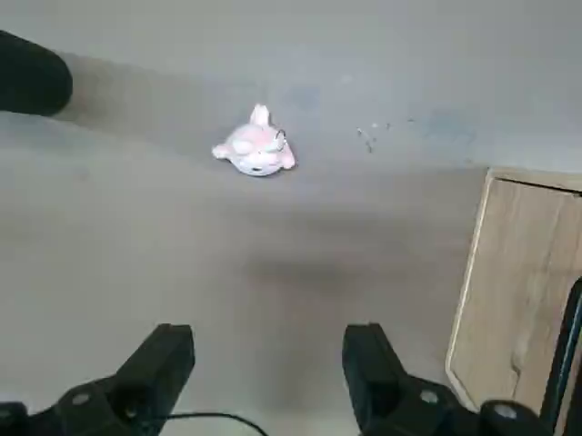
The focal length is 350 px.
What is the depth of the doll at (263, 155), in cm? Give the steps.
Actual span ≈ 7.8 cm
Edge pixels: (236, 128), (278, 170)
Span in pixels = √((278 − 236)² + (170 − 128)²) = 59 px
Distance = focal length × actual span ÷ span in pixels = 350 × 7.8 ÷ 59 = 46.3 cm
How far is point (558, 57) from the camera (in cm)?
47.5
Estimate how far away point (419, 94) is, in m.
0.490
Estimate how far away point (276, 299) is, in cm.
55.8
